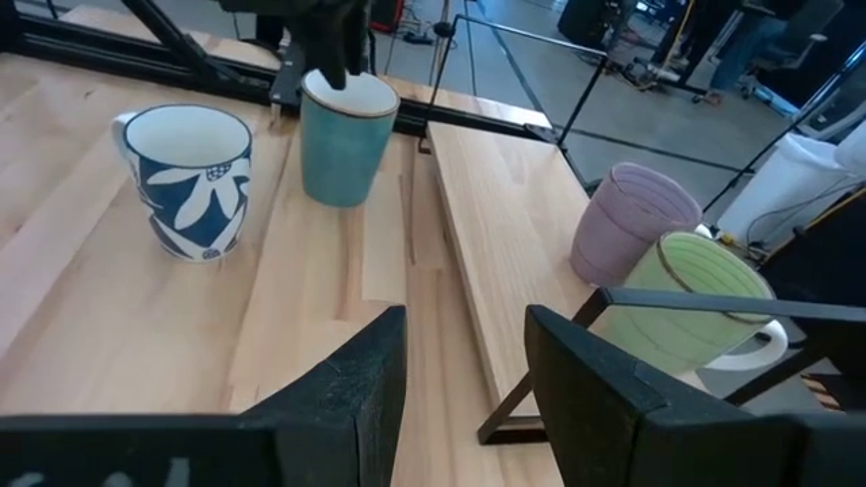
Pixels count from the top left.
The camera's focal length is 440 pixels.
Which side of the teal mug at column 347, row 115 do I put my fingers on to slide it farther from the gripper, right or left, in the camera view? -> right
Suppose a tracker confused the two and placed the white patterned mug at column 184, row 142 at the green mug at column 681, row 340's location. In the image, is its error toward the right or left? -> right
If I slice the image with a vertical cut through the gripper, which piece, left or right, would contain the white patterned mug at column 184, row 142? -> left
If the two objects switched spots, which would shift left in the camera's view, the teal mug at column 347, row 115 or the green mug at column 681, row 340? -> the green mug
